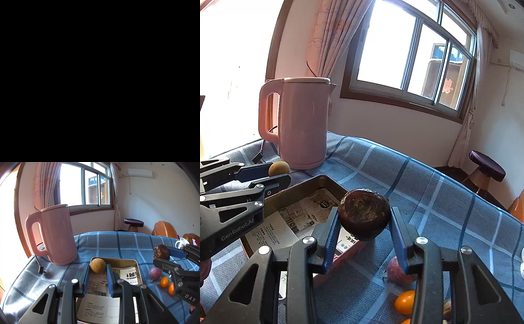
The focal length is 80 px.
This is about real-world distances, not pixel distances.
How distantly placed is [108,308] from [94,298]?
45 millimetres

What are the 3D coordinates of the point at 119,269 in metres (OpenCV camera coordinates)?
(0.078, 0.077, 0.254)

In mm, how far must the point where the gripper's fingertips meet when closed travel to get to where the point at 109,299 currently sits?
111

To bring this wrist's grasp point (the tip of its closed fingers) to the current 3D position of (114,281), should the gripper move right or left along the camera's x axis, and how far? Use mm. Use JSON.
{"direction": "right", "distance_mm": 19}

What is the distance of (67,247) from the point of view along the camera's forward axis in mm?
276

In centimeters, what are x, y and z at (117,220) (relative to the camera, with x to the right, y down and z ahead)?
(61.6, -83.7, 225.2)

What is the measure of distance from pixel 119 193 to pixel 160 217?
1.539 m

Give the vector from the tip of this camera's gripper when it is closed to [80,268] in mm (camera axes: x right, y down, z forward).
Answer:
(-60, 40, 128)

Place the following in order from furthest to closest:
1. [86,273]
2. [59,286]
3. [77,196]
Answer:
[77,196] > [86,273] > [59,286]

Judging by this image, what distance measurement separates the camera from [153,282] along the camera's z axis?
185 millimetres

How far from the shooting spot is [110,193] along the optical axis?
179.3 centimetres

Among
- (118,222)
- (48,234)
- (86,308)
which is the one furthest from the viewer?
(118,222)

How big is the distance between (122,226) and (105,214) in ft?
2.872

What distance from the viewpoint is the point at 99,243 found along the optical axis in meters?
0.382

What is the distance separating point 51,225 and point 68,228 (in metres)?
0.066

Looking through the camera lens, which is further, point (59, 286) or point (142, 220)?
point (142, 220)

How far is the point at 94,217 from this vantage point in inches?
58.29

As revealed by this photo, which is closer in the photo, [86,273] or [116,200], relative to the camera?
[86,273]

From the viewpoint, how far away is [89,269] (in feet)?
0.354

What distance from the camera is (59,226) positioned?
0.228 metres

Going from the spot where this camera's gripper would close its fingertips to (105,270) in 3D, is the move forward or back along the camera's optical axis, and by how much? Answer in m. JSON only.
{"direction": "back", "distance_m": 0.018}

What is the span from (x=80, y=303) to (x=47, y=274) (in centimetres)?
17.4

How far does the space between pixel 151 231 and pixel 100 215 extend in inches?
68.84

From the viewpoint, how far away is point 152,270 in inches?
7.39

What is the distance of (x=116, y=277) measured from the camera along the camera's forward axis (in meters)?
0.089

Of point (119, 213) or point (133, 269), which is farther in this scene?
point (119, 213)

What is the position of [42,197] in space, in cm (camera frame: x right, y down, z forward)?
(-58.1, -52.4, 51.6)
